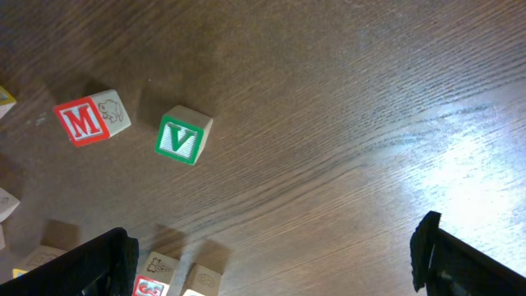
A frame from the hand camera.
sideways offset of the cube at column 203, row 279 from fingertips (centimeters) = left by 5.6
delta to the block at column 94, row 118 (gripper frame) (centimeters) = left by 11.3, up by 1.4, forward by 9.8
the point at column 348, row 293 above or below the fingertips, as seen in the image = below
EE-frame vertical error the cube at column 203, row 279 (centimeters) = down by 15.3
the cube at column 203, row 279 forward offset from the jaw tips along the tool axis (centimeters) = 10.8
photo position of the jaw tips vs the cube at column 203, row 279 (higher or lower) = higher
